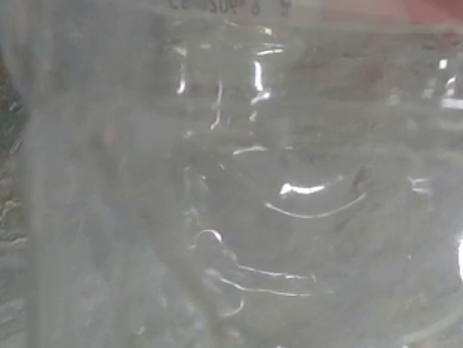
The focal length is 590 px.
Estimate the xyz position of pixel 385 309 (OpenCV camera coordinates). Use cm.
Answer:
(4.5, 4.0, 16.7)

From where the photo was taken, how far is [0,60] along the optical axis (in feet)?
0.58

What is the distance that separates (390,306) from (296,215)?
0.04 metres

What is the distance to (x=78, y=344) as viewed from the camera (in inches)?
6.09

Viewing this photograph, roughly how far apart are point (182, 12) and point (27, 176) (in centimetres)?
6.8

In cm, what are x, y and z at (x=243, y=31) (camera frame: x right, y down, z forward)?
(0.4, -4.5, 18.8)

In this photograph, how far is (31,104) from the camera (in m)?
0.17

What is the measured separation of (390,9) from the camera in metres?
0.20

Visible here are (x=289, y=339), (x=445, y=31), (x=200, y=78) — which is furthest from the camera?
(x=445, y=31)

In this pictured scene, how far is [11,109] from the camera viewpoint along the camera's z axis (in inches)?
6.84

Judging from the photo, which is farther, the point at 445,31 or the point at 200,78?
the point at 445,31

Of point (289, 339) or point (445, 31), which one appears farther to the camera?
point (445, 31)

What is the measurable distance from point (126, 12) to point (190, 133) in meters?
0.04

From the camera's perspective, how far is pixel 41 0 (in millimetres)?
185

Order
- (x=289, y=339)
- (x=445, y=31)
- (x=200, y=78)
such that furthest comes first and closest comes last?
1. (x=445, y=31)
2. (x=200, y=78)
3. (x=289, y=339)

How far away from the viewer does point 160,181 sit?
169 millimetres

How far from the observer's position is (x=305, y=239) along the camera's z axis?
0.17m

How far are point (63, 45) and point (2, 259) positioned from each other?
0.06m

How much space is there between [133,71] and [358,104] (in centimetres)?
7.1

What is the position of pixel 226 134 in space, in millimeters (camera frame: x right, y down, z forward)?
(-1, -11, 176)

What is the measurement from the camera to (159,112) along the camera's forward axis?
175 mm
